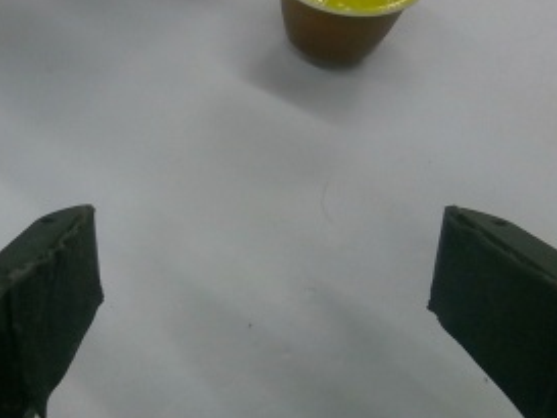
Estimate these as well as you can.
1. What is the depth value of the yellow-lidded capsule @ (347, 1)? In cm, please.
roughly 14.3 cm
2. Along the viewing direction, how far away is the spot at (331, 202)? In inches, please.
roughly 5.9 in
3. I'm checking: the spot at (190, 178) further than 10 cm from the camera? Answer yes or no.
yes
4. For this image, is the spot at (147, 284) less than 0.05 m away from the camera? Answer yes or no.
no
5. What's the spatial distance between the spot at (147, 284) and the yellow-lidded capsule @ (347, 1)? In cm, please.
roughly 10.9 cm
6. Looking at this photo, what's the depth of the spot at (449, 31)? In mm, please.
roughly 195 mm
